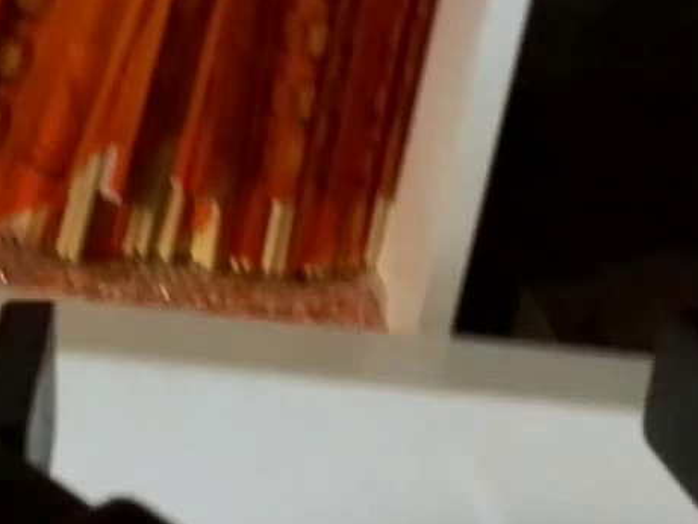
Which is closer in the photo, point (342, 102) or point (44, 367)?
point (44, 367)

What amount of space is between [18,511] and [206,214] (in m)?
0.360

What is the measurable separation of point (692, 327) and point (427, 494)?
0.749ft

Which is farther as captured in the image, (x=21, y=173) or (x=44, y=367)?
(x=21, y=173)

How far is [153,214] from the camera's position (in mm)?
455

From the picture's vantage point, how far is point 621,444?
0.385 m

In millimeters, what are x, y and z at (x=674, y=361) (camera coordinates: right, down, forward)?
(44, 14, 167)

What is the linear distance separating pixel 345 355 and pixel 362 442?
29mm

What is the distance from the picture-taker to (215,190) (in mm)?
451

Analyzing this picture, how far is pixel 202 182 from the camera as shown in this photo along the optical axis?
0.449 metres

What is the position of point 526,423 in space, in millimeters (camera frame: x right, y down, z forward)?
(55, 52, 375)

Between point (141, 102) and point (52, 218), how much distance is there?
64 mm

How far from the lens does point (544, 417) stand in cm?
37.6

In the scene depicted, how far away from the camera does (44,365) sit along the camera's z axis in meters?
0.134

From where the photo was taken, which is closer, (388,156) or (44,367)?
(44,367)

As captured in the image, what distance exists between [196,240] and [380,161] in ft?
0.270

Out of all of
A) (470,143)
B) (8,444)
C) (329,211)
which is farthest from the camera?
(329,211)

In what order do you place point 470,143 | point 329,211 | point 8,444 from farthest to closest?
point 329,211, point 470,143, point 8,444

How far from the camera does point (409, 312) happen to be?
17.43 inches

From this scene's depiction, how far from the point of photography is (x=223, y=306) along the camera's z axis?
18.21 inches

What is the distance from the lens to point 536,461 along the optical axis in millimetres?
381

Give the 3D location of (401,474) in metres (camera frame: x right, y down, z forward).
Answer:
(0.016, 0.069, 0.374)

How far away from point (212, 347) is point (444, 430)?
7.9 cm
